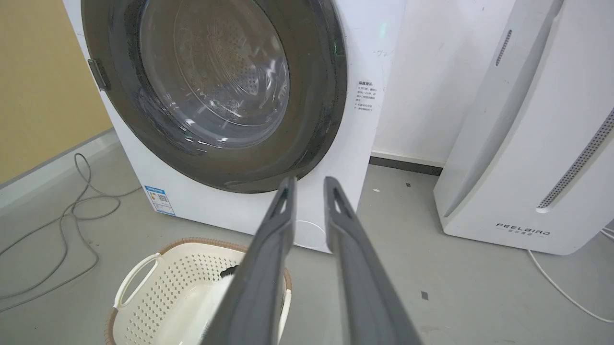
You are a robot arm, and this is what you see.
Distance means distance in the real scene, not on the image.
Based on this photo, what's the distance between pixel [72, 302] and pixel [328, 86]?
Approximately 778 mm

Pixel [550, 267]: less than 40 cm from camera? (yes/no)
No

